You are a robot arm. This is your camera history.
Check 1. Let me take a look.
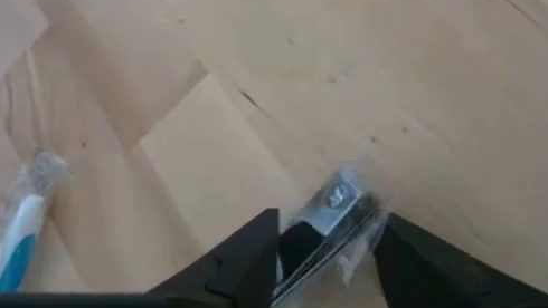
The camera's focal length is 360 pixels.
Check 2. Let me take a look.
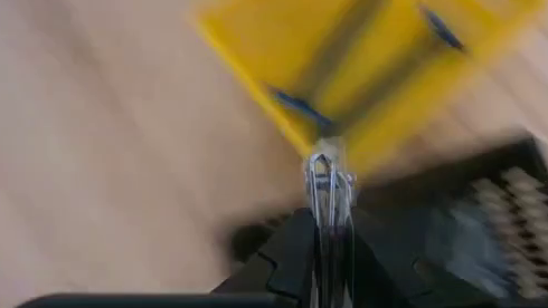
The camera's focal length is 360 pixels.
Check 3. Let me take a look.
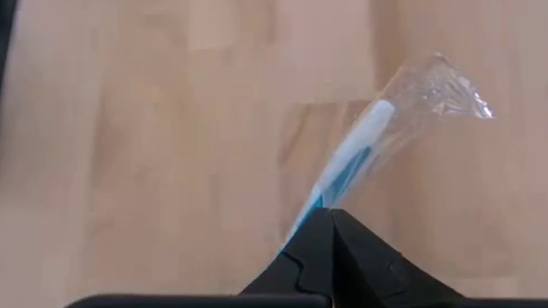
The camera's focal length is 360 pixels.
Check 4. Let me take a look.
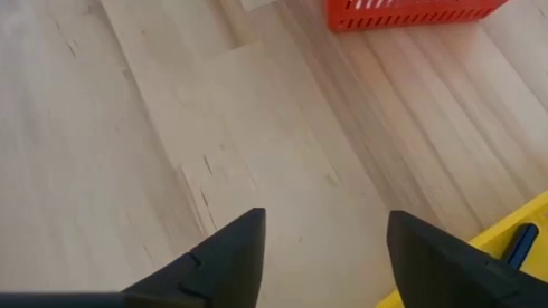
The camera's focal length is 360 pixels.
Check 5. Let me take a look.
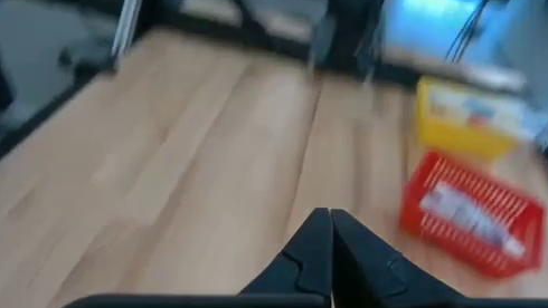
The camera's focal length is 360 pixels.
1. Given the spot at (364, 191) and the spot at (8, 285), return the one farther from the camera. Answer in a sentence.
The spot at (364, 191) is more distant.
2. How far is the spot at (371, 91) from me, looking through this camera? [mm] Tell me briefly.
Maybe 639 mm.
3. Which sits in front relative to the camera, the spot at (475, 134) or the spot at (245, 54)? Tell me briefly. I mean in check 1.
Going with the spot at (475, 134).
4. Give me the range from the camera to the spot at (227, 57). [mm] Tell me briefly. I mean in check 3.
180 mm from the camera.
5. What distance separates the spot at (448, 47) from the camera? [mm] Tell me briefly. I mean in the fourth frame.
266 mm from the camera.
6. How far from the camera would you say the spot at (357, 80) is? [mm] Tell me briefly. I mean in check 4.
Somewhere near 257 mm.
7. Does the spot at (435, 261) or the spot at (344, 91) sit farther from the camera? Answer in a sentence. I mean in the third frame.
The farther one is the spot at (344, 91).
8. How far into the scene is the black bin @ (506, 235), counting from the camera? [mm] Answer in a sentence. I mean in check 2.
I'd estimate 181 mm.
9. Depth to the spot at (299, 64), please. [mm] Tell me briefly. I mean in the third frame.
Roughly 172 mm.
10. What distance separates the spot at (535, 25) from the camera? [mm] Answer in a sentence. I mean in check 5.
That's 3573 mm.
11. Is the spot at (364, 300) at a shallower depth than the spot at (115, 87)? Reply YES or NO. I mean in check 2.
YES
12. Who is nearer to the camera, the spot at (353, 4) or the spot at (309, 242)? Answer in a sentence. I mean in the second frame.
The nearer one is the spot at (309, 242).
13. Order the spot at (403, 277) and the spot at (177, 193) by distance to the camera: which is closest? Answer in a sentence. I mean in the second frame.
The spot at (403, 277) is nearer the lens.
